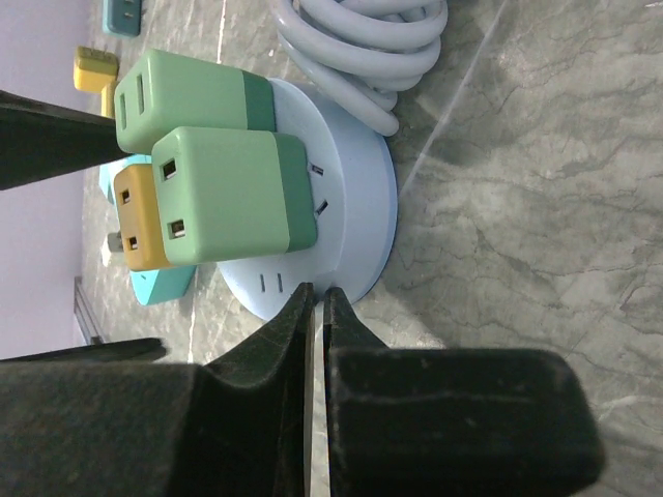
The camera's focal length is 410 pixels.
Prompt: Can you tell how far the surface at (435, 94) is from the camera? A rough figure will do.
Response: 0.14 m

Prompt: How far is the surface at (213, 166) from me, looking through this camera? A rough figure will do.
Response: 0.12 m

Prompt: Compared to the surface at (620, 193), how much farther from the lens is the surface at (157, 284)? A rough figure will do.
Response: 0.19 m

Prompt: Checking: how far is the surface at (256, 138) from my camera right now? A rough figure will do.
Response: 0.13 m

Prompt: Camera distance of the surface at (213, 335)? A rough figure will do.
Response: 0.29 m

